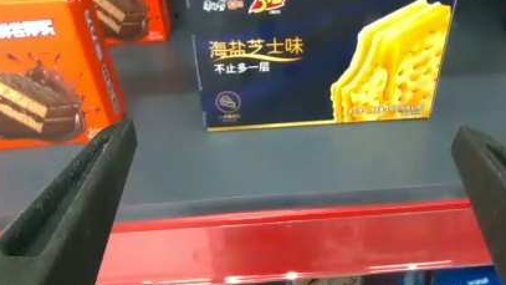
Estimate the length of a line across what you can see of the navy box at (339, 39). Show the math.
Physical size ~ 15.8 cm
Edges: (194, 48), (447, 33)
Apparent size = sqrt((447 - 194)**2 + (48 - 33)**2) = 253 px
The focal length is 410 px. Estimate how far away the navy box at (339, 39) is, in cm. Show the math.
Distance = focal length * physical size / apparent size = 410 * 15.8 / 253 = 25.6 cm
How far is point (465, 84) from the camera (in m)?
0.34
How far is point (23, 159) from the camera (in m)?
0.28
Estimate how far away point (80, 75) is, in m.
0.25
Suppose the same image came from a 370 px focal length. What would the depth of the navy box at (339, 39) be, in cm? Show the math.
Distance = focal length * physical size / apparent size = 370 * 15.8 / 253 = 23.1 cm
